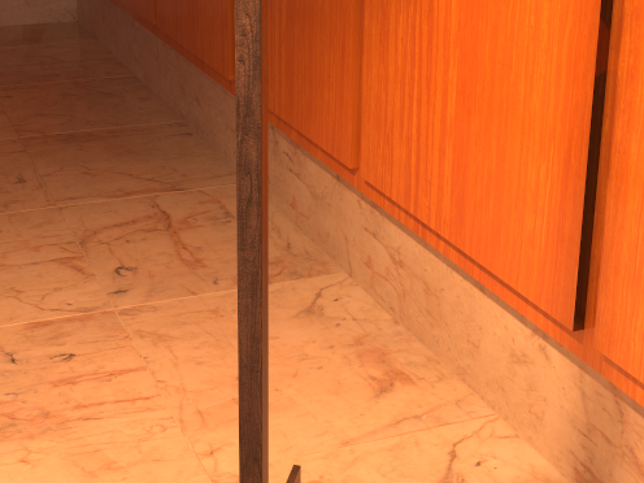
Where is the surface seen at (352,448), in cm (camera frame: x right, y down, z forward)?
(5, 34, 196)

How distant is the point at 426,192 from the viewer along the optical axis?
2092mm

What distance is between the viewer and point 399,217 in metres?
2.26

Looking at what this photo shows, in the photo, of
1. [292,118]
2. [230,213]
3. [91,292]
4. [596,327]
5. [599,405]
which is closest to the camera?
[596,327]

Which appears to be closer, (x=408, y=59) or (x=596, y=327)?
(x=596, y=327)

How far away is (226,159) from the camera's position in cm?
337

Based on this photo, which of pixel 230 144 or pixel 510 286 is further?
pixel 230 144

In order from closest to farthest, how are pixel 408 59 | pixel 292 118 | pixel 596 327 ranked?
pixel 596 327, pixel 408 59, pixel 292 118

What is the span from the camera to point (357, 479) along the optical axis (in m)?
1.88

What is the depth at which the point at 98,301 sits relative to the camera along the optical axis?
247 cm

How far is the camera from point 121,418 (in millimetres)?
2035

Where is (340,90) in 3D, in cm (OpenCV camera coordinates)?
(4, -32, 239)

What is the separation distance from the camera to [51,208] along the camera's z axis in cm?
298

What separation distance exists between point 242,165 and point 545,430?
830 millimetres

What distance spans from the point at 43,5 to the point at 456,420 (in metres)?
3.73

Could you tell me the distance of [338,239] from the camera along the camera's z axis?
2652 mm

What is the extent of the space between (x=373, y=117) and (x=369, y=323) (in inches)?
17.1

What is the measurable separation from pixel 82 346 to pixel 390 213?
66cm

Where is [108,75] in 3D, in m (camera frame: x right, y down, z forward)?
(-0.81, -0.62, 4.29)

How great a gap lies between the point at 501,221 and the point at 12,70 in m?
2.96

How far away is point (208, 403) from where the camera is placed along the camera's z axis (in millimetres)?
2089

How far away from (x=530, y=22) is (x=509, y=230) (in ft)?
1.11

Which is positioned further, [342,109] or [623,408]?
[342,109]
